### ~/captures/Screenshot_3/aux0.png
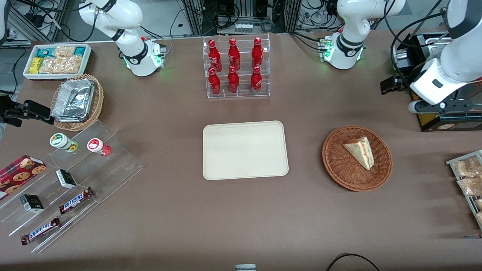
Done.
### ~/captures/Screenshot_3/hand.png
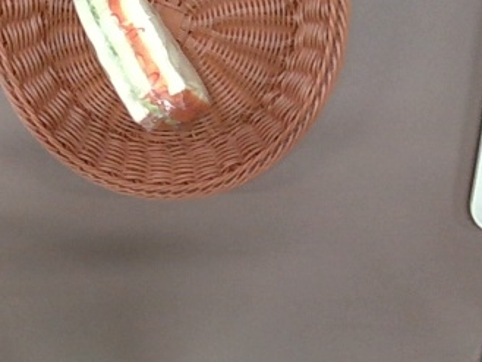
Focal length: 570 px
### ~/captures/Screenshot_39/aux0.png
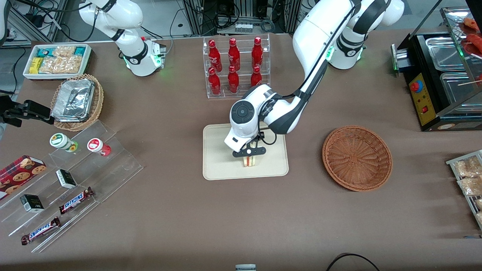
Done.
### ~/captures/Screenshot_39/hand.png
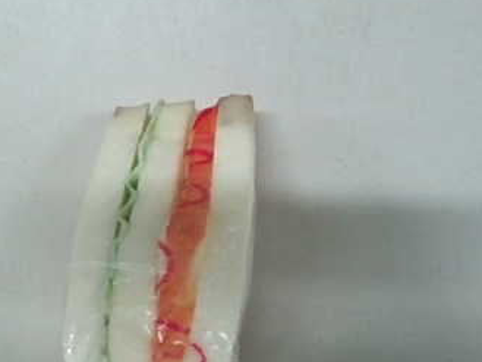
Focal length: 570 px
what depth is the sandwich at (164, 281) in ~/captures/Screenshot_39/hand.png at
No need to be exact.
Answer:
15 cm
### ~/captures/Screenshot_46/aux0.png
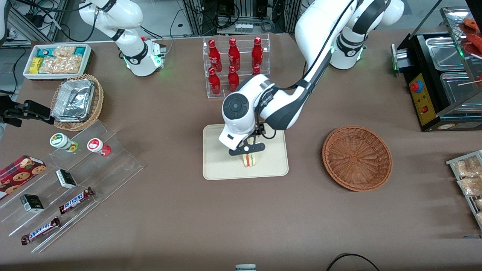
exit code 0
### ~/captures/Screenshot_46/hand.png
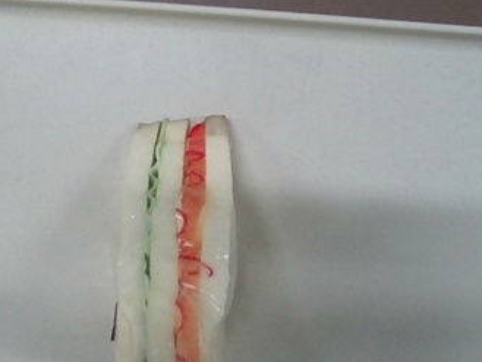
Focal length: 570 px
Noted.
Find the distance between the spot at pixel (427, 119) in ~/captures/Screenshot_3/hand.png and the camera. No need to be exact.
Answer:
56 cm
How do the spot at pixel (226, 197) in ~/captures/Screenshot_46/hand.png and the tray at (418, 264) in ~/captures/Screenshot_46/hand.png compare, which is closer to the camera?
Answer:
The spot at pixel (226, 197) in ~/captures/Screenshot_46/hand.png
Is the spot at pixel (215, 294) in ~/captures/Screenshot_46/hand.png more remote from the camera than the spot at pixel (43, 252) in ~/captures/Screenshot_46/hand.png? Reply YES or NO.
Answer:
NO
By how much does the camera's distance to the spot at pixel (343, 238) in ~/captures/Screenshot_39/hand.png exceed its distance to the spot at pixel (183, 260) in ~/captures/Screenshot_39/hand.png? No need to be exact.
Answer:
6 cm
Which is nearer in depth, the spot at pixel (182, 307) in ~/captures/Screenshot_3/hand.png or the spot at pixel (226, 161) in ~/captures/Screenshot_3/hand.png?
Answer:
The spot at pixel (226, 161) in ~/captures/Screenshot_3/hand.png
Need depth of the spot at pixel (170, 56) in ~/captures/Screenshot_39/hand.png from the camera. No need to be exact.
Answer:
20 cm
